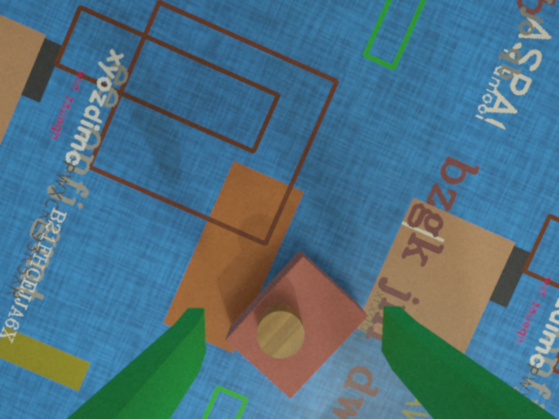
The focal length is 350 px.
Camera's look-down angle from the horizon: 88°
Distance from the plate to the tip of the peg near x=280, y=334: 14 mm
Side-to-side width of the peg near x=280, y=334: 27 mm
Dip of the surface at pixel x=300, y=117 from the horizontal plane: 0°
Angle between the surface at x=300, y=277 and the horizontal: 0°
